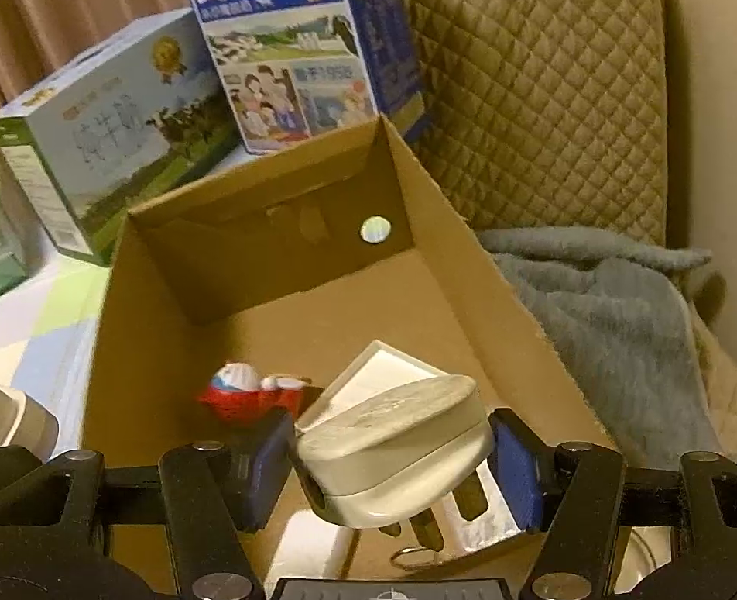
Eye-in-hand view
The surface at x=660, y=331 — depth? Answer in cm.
The surface at x=660, y=331 sits about 64.8 centimetres away.

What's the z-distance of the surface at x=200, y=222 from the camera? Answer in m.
Its depth is about 0.431 metres.

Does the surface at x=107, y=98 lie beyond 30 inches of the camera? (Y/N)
N

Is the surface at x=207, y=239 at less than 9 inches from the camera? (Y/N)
N

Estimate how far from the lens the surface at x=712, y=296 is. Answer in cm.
It's 86.5 centimetres away.

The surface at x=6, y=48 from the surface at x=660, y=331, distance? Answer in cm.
About 159.8 centimetres.

